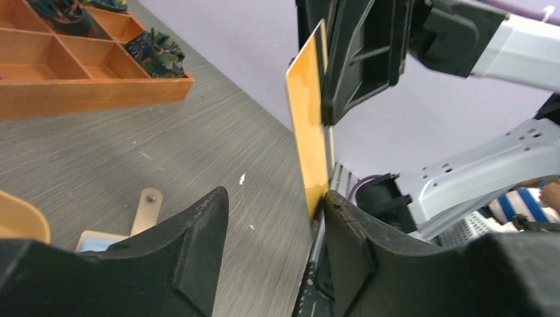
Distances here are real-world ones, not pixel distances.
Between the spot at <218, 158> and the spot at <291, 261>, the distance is 193 mm.
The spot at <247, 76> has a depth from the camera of 698 mm.
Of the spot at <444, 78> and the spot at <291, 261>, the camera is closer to the spot at <291, 261>.
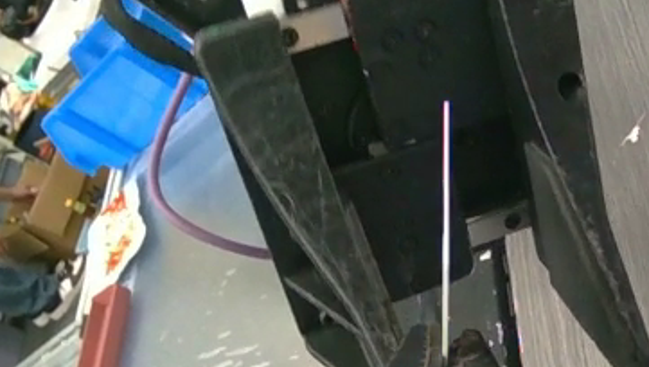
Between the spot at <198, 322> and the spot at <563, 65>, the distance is 574 mm.
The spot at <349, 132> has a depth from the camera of 228 mm.
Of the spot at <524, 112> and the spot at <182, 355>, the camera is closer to the spot at <524, 112>.
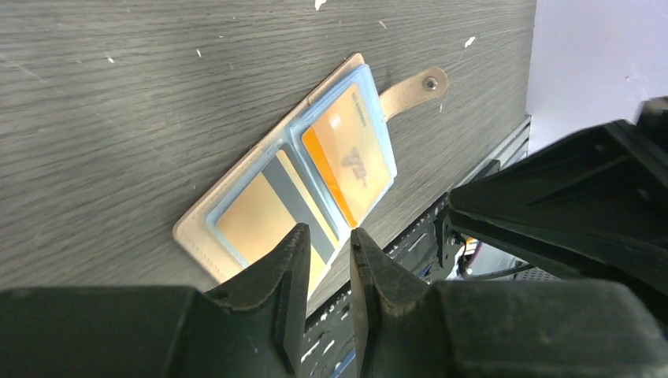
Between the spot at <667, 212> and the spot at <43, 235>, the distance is 229 mm.
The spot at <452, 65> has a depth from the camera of 337 mm.
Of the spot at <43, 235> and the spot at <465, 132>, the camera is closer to the spot at <43, 235>.
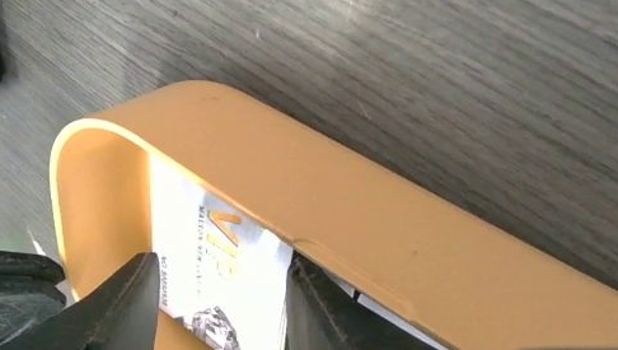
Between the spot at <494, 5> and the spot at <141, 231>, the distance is 127 mm.
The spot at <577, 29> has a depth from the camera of 105 mm.
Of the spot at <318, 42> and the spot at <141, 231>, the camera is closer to the spot at <318, 42>.
